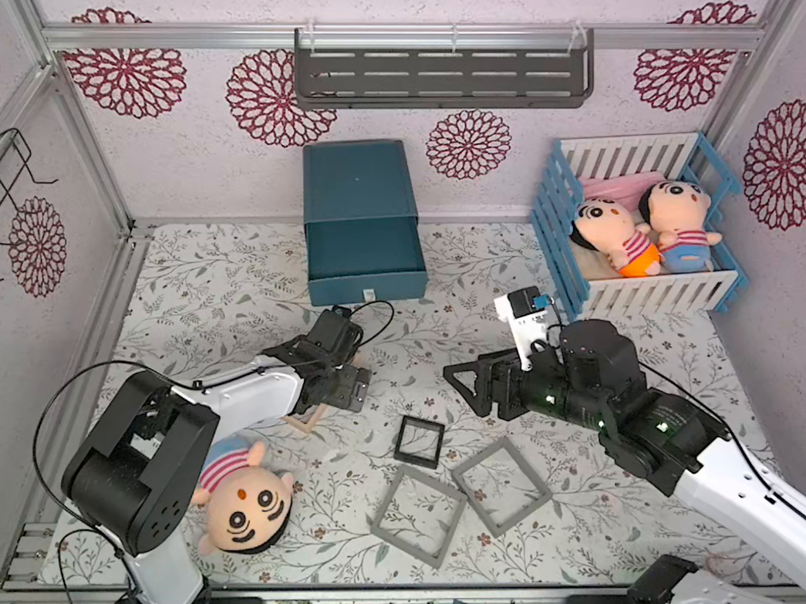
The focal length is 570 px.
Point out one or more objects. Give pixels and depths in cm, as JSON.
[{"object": "plush doll blue pants", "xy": [677, 209], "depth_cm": 104.5}, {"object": "plush doll orange pants", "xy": [605, 227], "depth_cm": 104.9}, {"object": "black brooch box", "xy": [419, 441], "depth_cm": 93.0}, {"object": "blue white toy crib", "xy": [623, 223], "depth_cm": 103.8}]
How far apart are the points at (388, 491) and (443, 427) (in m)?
0.138
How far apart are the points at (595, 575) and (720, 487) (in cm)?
39.3
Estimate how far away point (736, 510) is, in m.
0.481
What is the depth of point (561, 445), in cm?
92.1
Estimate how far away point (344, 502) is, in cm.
86.7
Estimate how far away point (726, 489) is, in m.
0.489
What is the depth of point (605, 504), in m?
0.865
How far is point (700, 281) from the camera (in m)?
1.018
